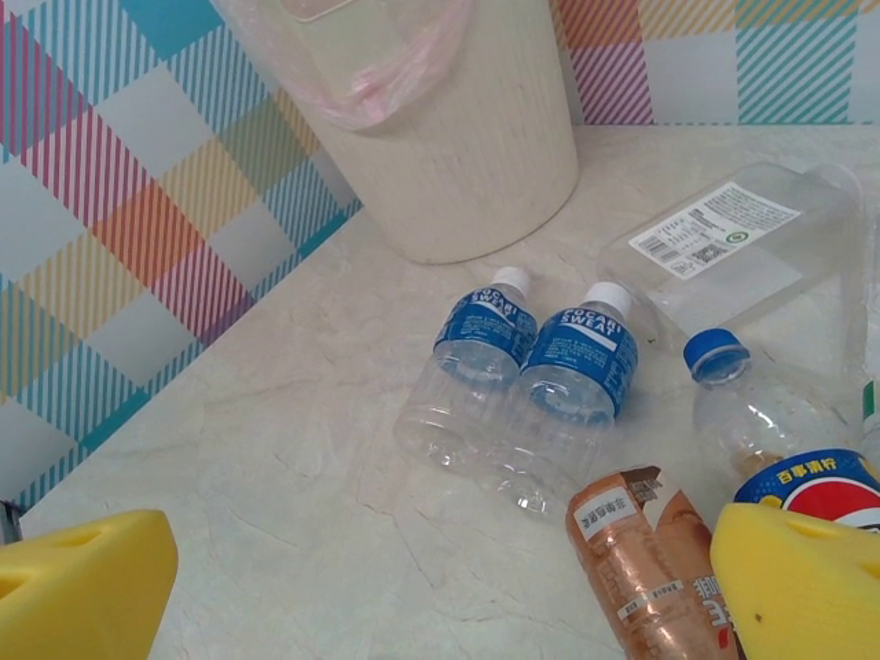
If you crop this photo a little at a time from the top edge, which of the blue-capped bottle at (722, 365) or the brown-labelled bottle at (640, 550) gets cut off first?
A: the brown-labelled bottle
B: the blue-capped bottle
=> B
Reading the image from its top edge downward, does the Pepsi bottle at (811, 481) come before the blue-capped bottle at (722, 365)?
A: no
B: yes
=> A
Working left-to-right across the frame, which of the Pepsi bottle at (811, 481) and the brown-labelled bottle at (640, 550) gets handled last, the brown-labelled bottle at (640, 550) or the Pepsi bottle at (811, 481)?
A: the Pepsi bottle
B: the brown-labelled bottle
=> A
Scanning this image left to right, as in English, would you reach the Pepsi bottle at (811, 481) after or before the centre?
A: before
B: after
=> B
